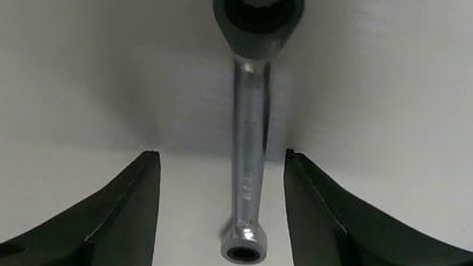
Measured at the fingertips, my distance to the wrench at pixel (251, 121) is 0.8 inches.
